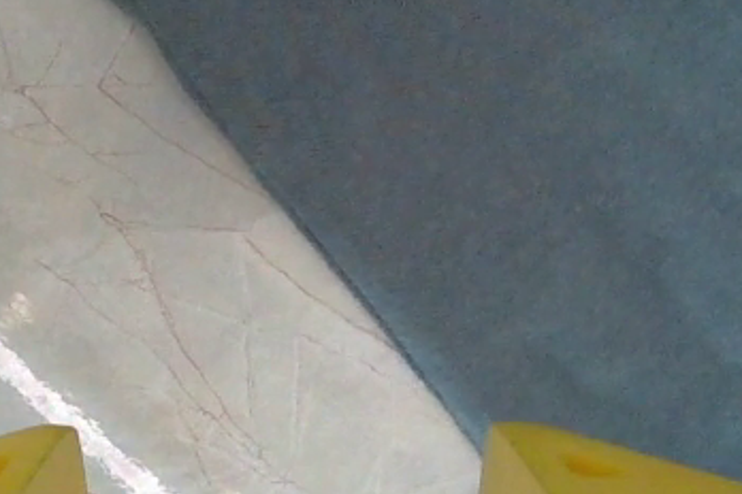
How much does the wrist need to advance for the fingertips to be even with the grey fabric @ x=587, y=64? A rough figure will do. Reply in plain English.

The grey fabric @ x=587, y=64 lies ahead of the gripper tips, along the gripper axis, by 9 cm.

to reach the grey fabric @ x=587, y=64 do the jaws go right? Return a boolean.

true

